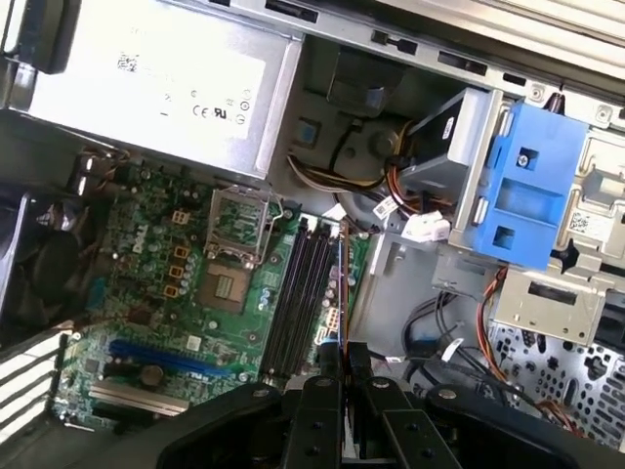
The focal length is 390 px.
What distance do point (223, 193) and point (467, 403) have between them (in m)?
0.264

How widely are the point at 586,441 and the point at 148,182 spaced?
348 mm

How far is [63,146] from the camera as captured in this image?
260mm

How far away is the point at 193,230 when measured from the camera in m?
0.351

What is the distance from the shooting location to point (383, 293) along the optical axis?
0.377m

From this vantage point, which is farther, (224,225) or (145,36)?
(224,225)

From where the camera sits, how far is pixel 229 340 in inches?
14.10

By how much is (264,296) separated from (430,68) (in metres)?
0.234

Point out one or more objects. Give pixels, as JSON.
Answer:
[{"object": "ram", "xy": [339, 289]}]

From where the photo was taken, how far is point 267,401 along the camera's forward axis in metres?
0.103

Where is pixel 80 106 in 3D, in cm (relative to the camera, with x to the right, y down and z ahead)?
(-12.2, -7.0, 20.1)

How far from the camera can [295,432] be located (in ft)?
0.287

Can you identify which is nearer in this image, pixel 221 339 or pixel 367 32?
pixel 367 32

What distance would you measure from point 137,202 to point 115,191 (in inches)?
1.14

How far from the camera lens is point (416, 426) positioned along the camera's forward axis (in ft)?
0.299

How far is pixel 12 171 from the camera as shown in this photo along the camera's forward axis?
217mm

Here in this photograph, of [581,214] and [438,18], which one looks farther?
[581,214]

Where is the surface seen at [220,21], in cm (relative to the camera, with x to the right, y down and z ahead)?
(-4.9, -11.4, 20.1)
